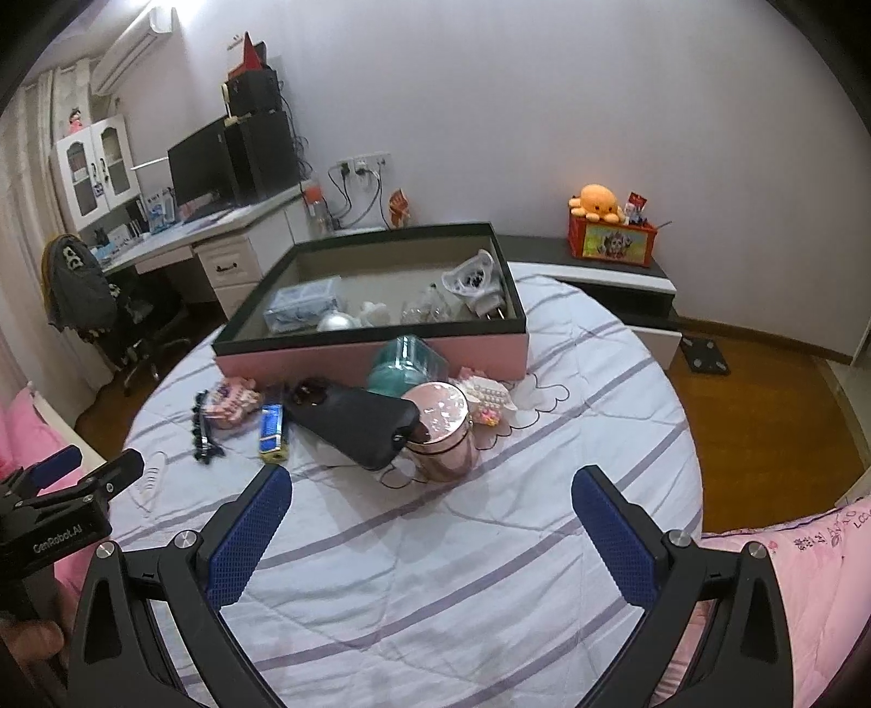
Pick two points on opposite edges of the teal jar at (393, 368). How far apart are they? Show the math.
True size ≈ 5.5 cm
Opposite edges: (368, 378), (437, 353)
Size in pixels = √((437 − 368)² + (378 − 353)²) = 73 px
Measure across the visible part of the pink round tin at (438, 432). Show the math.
True size ≈ 6.4 cm
Opposite edges: (431, 381), (445, 481)
Size in pixels = √((445 − 431)² + (481 − 381)²) = 101 px
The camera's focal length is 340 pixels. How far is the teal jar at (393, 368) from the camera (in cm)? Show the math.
Distance from the camera = focal length × true size / size in pixels = 340 × 5.5 / 73 = 25.6 cm
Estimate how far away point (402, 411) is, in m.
0.179
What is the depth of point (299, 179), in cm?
122.2
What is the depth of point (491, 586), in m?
0.157
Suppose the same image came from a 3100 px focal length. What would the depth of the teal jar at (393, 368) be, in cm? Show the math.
Distance from the camera = focal length × true size / size in pixels = 3100 × 5.5 / 73 = 233.6 cm
